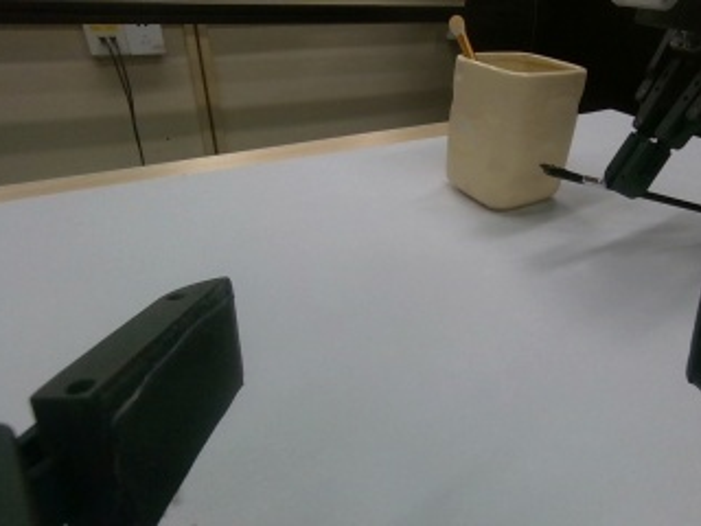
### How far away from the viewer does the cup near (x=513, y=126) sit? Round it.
Estimated at 35 centimetres.

